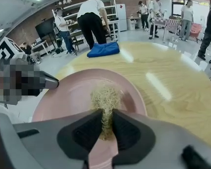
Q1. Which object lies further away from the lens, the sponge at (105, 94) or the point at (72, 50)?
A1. Looks like the point at (72, 50).

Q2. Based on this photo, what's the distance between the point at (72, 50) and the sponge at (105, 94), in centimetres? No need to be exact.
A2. It's about 286 centimetres.

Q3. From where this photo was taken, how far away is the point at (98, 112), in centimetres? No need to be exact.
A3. Depth: 10 centimetres.

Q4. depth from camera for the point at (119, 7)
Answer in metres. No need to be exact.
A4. The camera is 2.60 metres from the point at (119, 7).

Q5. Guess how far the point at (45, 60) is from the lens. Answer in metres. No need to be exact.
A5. Its depth is about 2.83 metres.

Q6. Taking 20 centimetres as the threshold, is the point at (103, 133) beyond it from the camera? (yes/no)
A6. no

